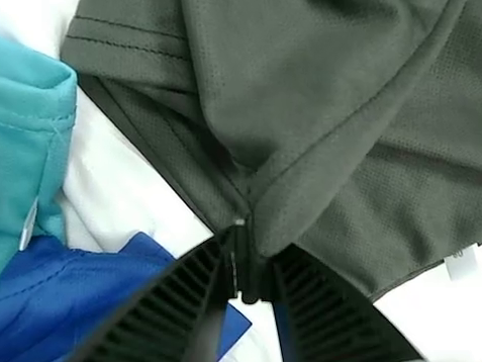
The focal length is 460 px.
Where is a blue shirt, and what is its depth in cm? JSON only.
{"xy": [53, 307], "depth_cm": 16.9}
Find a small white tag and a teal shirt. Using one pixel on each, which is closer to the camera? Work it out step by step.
Small white tag: pixel (463, 262), depth: about 21.1 cm
Teal shirt: pixel (3, 166), depth: about 16.3 cm
Depths: 16.3 < 21.1
Closer to the camera: teal shirt
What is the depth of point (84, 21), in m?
0.156
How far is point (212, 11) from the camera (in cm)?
15.0
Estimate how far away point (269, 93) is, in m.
0.156
